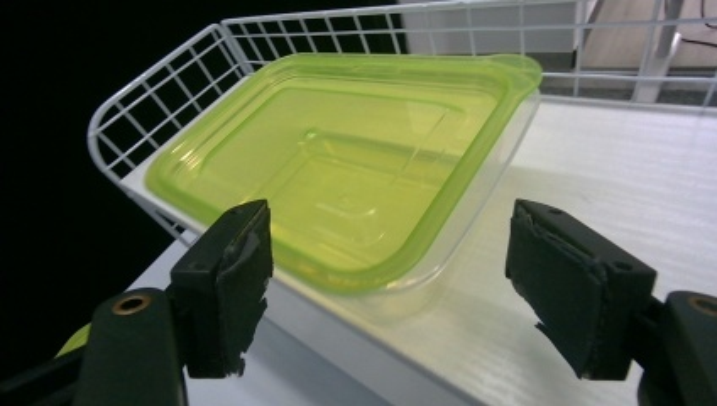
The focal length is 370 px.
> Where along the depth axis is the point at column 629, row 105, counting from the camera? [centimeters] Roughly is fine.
About 17 centimeters
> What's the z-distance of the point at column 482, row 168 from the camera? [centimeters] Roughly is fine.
About 11 centimeters
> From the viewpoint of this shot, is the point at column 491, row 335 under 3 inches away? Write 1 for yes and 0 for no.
0
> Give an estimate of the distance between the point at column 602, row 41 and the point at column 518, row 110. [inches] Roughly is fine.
About 68 inches
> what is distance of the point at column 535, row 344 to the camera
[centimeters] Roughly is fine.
About 12 centimeters
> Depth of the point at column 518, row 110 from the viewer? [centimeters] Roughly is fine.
About 13 centimeters
